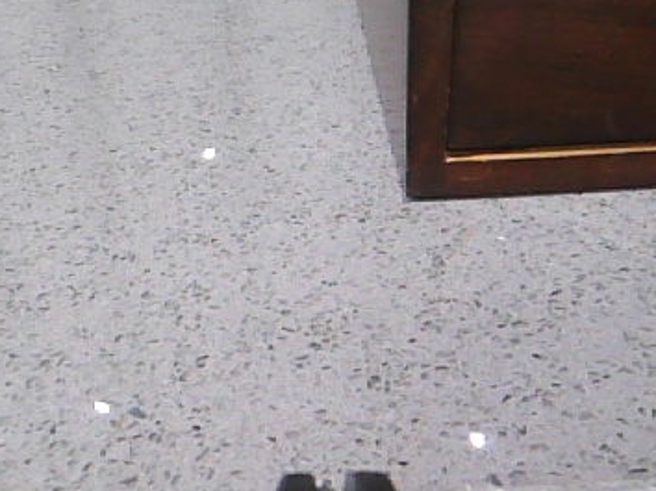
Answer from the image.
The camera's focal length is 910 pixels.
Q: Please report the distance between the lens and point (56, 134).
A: 343 millimetres
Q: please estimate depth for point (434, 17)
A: 260 millimetres
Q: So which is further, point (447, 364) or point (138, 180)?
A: point (138, 180)
